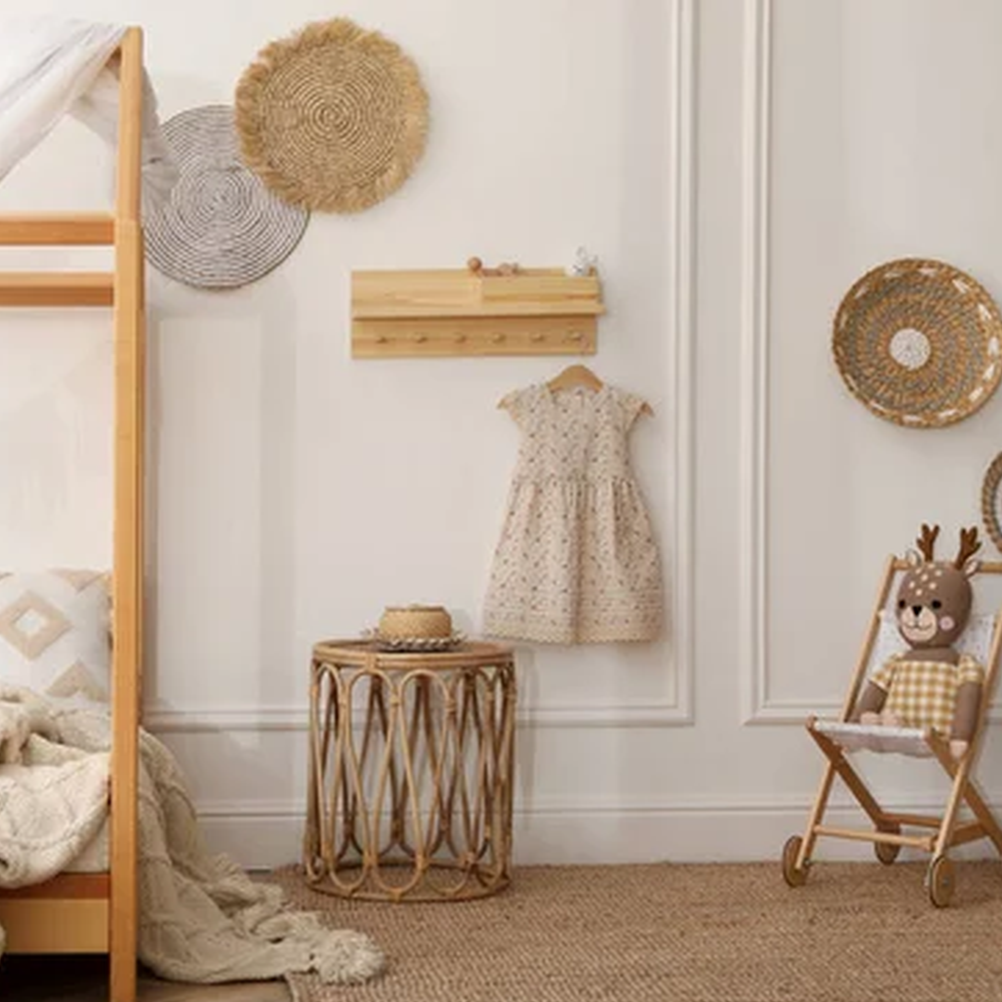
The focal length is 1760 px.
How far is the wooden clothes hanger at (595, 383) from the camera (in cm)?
436.3
